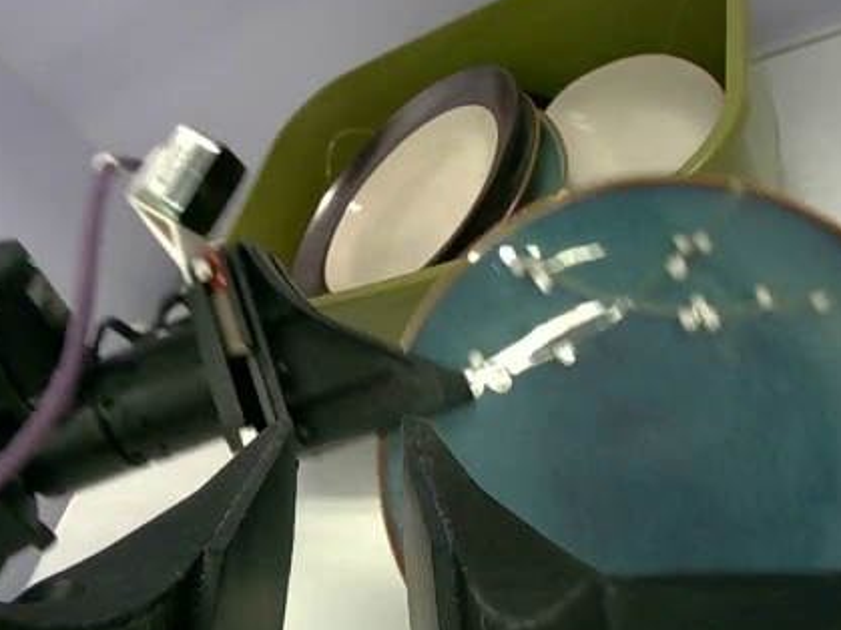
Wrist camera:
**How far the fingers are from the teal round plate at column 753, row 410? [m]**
0.178

